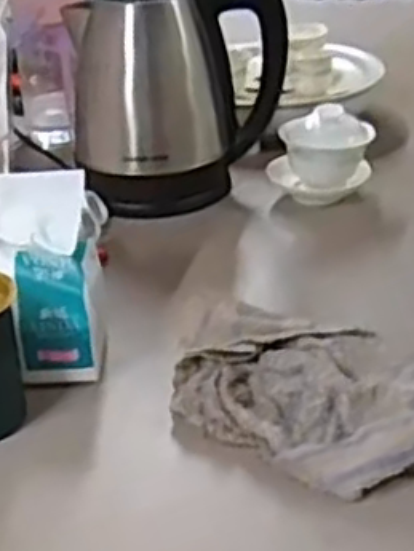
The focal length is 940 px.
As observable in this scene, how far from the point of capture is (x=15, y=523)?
545mm

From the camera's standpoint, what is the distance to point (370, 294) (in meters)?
0.795

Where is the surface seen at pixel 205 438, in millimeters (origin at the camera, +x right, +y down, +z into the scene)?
(-1, 109, 622)

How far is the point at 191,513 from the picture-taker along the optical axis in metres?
0.555

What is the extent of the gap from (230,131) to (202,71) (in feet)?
0.221

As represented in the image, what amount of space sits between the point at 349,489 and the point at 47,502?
184 millimetres

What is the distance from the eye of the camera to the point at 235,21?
1120mm

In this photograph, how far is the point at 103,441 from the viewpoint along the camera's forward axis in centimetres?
62.0

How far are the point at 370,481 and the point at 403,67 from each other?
970 millimetres

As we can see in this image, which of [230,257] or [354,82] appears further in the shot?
[354,82]

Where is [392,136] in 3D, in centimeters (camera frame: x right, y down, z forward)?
(20.3, -15.1, 109.4)

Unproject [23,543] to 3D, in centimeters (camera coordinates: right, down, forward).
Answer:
(-10.7, 15.7, 53.0)

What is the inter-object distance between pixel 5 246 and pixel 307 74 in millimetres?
529

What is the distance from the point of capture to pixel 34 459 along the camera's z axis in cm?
60.1

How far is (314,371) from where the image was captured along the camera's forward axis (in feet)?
2.011

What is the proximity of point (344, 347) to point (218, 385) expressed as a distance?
0.087m

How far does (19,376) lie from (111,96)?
379 mm

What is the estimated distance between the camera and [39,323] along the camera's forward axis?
655 millimetres

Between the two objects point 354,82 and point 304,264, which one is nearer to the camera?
point 304,264

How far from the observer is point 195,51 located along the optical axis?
92.6 cm
